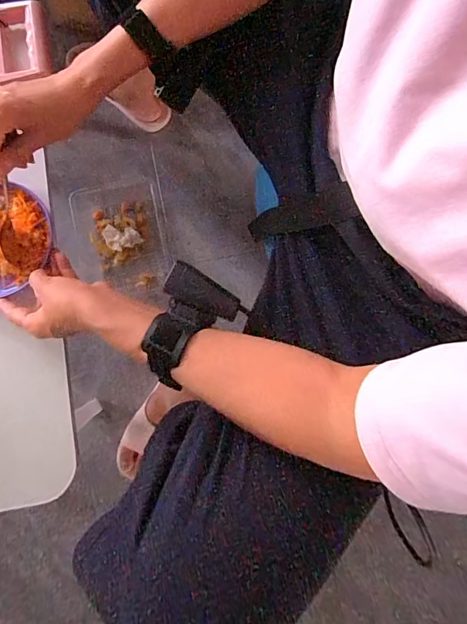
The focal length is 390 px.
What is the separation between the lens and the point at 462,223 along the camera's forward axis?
21.8 centimetres

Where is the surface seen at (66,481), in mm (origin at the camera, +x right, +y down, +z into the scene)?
(-187, 172, 464)

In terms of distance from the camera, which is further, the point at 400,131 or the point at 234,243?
the point at 234,243

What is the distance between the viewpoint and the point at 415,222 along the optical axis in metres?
0.242

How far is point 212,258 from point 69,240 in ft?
0.897

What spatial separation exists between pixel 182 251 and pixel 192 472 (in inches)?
17.09

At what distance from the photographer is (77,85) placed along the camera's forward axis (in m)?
0.301

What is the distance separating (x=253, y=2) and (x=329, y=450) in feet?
1.195

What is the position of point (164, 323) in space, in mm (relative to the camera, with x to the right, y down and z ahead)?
(-62, 4, 342)

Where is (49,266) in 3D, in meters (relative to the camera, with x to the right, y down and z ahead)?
(-0.210, -0.054, 0.422)

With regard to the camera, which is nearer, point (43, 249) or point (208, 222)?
point (43, 249)

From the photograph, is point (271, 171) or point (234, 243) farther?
point (234, 243)

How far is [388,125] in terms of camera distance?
0.751 ft

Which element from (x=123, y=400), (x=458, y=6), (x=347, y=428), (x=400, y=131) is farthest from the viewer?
(x=123, y=400)

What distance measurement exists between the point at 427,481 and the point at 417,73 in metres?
0.214

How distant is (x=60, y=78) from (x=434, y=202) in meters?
0.313

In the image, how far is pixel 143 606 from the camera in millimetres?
316

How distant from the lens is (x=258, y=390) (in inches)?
12.14

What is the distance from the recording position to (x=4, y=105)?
0.937ft

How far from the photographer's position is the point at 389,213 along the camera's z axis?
9.98 inches

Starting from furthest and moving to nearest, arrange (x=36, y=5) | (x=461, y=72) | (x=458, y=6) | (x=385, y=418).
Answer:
(x=36, y=5), (x=385, y=418), (x=461, y=72), (x=458, y=6)

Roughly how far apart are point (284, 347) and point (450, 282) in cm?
13.6

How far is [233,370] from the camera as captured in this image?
31.7 cm
